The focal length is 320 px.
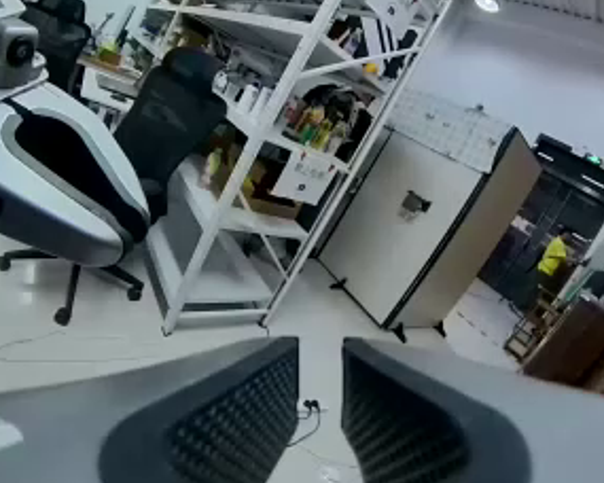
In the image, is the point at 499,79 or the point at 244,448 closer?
the point at 244,448

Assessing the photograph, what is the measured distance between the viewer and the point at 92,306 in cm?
124.9

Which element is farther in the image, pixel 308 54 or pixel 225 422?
pixel 308 54

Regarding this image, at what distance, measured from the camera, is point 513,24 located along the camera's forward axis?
4.724m

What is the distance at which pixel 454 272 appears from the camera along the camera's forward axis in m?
2.377

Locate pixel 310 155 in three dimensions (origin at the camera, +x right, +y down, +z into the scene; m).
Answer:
(0.033, -0.343, 1.255)

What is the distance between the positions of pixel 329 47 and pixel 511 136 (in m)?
1.480

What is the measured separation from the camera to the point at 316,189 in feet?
4.548

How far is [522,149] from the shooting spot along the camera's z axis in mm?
1902

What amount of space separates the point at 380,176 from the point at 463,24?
5830 millimetres

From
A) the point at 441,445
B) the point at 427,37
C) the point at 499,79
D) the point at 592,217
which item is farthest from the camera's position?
the point at 499,79

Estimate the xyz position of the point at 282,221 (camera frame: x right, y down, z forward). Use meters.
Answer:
(-0.089, -0.092, 1.496)

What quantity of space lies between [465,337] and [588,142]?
423.4 cm

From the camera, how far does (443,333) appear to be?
279.2 cm

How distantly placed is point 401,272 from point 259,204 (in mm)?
1314

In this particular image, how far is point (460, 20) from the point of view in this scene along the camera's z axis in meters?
5.337

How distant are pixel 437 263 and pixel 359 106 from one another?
126.1cm

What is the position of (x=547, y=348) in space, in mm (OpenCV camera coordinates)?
(1929, 929, 2173)

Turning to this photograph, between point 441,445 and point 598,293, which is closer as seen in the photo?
point 441,445

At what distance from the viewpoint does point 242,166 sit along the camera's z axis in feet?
3.485

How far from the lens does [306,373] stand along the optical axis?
1623 millimetres

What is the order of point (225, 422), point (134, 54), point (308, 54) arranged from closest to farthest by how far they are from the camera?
point (225, 422)
point (308, 54)
point (134, 54)

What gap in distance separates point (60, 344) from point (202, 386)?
51.95 inches
